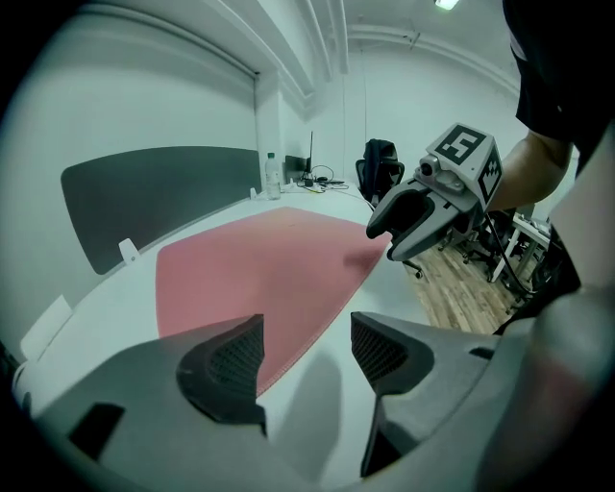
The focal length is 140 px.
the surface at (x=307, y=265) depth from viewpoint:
0.231 m
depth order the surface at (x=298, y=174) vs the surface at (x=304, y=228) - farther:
The surface at (x=298, y=174)
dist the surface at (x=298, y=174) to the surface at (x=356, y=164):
0.660 m
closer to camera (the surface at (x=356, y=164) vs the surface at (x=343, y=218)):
The surface at (x=343, y=218)
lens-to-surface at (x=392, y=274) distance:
0.211 m
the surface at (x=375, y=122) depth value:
1.541 m
